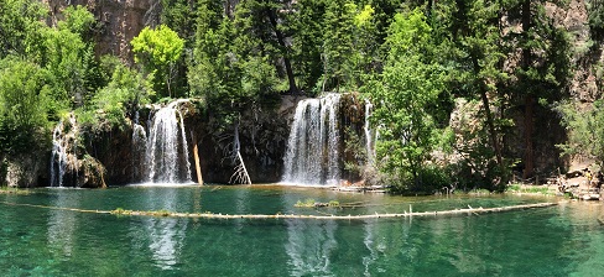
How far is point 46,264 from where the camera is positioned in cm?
1264

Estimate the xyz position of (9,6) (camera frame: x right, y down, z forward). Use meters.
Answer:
(-30.55, -13.72, 54.86)

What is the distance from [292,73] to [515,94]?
19187 millimetres

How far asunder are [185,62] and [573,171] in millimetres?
35571

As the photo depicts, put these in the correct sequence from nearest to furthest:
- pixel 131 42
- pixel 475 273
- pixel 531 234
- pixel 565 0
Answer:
pixel 475 273 < pixel 531 234 < pixel 565 0 < pixel 131 42

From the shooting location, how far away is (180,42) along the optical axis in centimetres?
4980

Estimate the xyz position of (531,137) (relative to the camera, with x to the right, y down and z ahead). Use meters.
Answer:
(14.39, -0.03, 32.08)

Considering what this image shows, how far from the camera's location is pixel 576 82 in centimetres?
3367

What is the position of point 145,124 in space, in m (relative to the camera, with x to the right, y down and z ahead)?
(-12.21, -1.09, 40.40)

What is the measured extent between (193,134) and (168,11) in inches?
786

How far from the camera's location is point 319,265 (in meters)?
12.8

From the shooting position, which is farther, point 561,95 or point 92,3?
point 92,3

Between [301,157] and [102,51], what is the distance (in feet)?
107

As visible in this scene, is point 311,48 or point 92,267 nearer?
point 92,267

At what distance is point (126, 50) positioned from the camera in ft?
196

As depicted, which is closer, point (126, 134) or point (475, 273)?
point (475, 273)

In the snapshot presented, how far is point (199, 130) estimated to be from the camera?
4173 centimetres

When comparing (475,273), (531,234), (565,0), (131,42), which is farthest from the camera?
(131,42)

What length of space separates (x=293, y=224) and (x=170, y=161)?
23.2 m

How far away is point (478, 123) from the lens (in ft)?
109

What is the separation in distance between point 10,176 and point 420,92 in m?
26.6

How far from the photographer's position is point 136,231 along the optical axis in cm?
1717

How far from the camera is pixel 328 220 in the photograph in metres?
19.9
